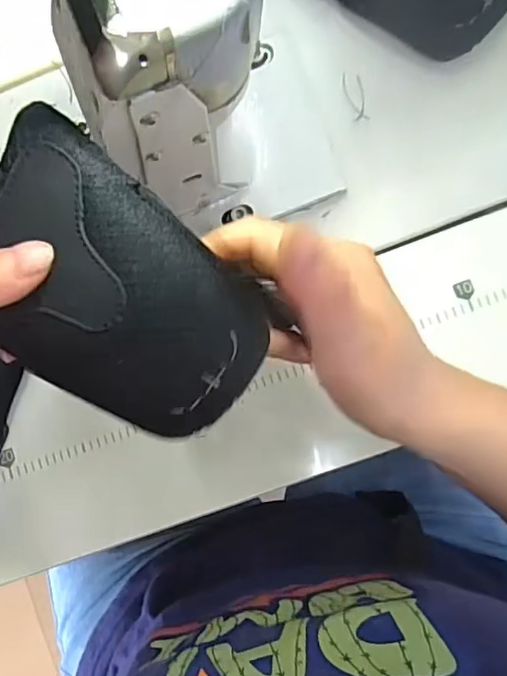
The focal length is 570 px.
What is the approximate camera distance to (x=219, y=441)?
346 mm

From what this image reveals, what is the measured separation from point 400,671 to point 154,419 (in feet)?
0.43

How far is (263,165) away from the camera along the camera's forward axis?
357 mm

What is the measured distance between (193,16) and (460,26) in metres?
0.23

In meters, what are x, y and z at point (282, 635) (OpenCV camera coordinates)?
(0.012, 0.125, 0.229)

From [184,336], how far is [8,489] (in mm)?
192

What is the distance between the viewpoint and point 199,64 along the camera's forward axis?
206 mm

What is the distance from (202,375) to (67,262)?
0.224 feet

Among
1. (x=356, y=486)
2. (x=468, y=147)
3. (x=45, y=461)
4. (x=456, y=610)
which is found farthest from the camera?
(x=356, y=486)

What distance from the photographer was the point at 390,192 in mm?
366

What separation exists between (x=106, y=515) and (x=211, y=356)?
16.5 centimetres

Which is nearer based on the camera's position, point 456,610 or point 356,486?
point 456,610

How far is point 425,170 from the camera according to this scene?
0.37m

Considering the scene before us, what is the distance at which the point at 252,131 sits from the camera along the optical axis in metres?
0.36

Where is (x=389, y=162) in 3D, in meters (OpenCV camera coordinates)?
(0.077, -0.102, 0.368)

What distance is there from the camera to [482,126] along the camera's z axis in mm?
377

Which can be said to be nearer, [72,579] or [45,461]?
[45,461]

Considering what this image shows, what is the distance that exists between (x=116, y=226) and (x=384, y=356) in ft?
0.37

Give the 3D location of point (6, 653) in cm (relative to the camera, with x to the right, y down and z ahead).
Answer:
(-48.3, 61.9, 99.3)

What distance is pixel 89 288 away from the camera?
0.701 feet

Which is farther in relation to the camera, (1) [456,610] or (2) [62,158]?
(1) [456,610]

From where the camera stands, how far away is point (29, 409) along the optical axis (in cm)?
34.2

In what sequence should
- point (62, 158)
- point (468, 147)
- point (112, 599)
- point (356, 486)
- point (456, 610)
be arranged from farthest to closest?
point (356, 486), point (112, 599), point (468, 147), point (456, 610), point (62, 158)
